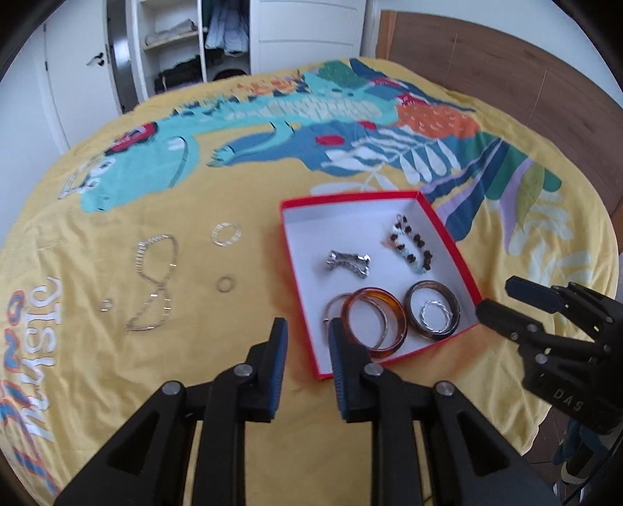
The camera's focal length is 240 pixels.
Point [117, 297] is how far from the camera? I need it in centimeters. 23.4
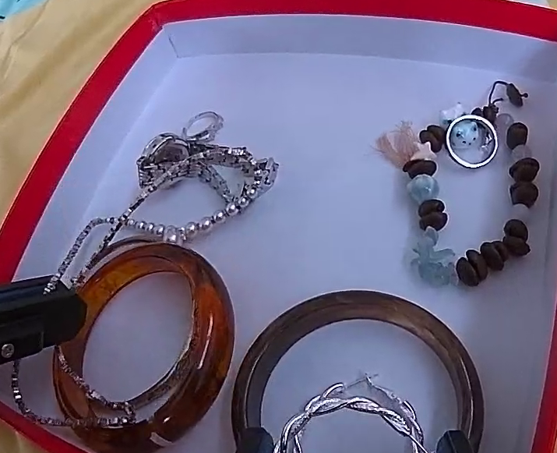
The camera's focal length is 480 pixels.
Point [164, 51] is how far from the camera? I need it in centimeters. 25.0
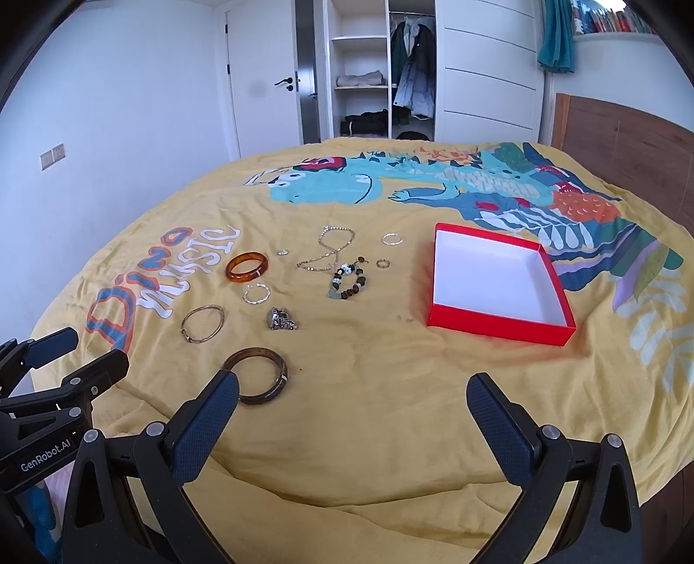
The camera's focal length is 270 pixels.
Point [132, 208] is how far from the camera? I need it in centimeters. 122.4
